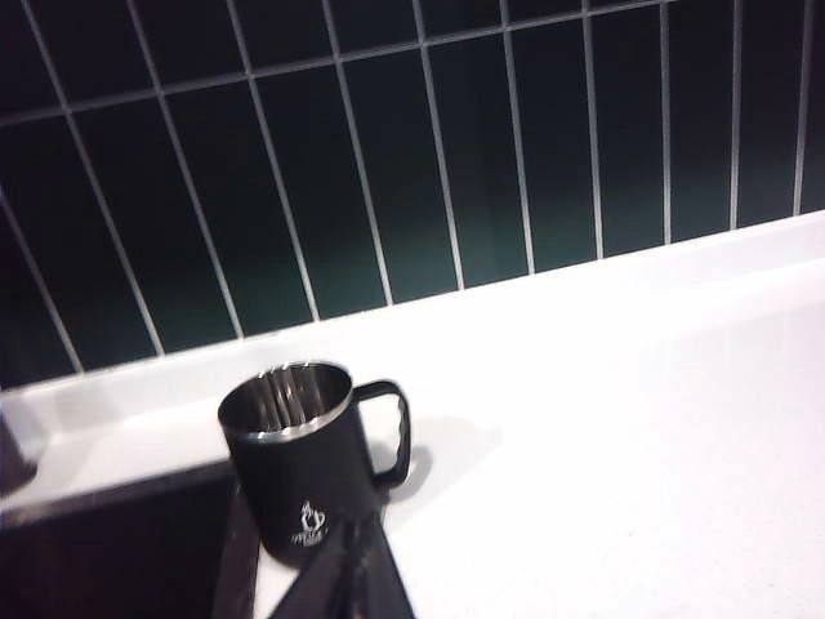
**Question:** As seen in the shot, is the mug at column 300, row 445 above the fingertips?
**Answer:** yes

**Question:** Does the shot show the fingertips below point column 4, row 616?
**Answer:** no

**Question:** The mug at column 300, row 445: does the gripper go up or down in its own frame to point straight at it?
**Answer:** down

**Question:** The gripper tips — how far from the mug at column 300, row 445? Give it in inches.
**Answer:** 9.7

